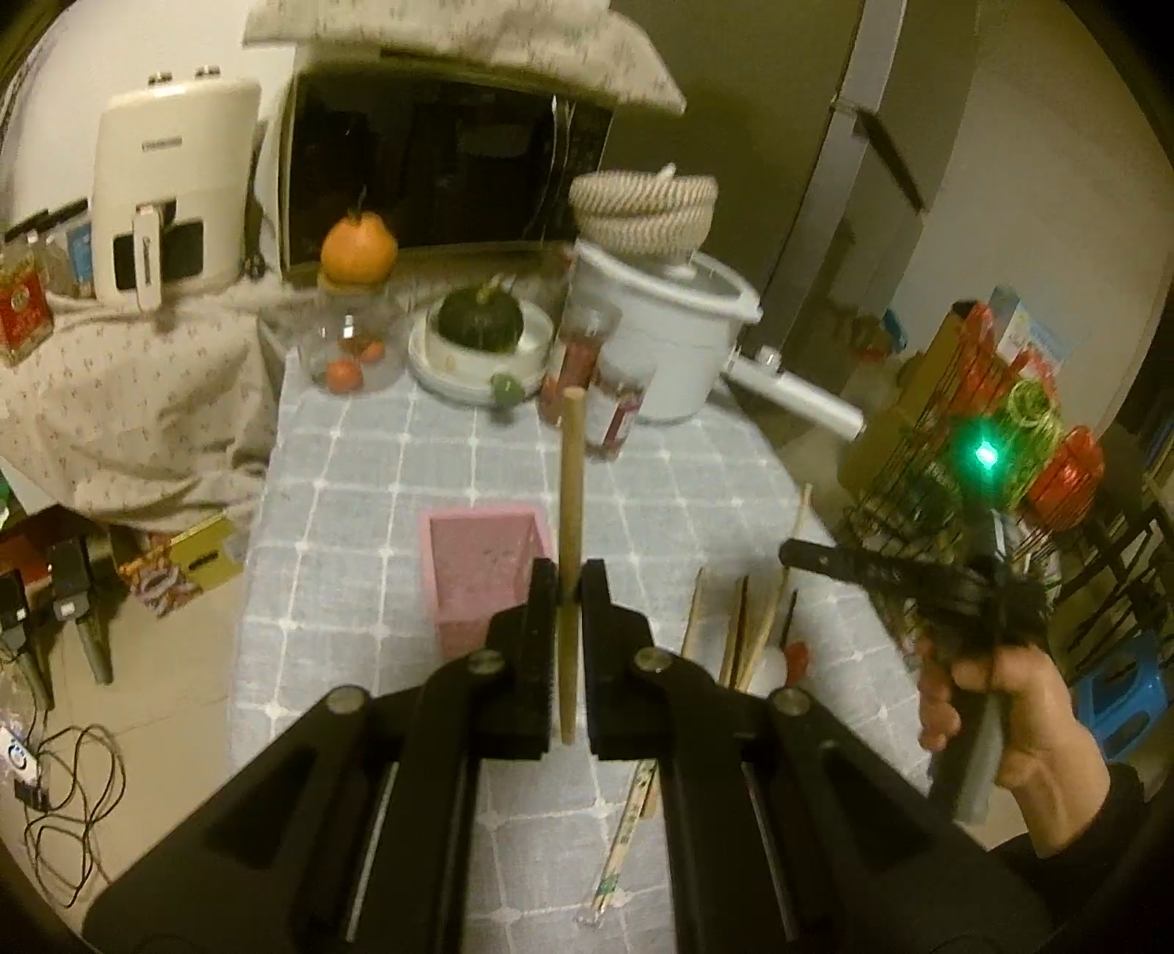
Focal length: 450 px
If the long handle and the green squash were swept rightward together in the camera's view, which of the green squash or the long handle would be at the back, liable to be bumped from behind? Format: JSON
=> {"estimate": "the green squash"}
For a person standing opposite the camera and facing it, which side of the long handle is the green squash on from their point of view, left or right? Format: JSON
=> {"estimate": "right"}
